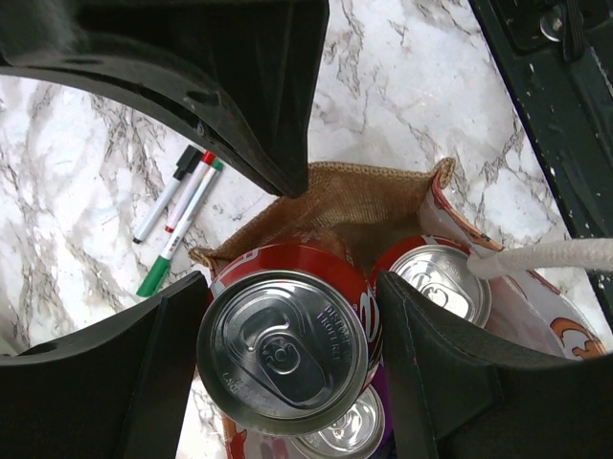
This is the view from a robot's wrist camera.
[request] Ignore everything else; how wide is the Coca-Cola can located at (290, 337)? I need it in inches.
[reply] 2.4 inches
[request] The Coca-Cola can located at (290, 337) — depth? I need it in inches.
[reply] 4.5 inches
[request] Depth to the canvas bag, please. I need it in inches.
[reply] 9.6 inches
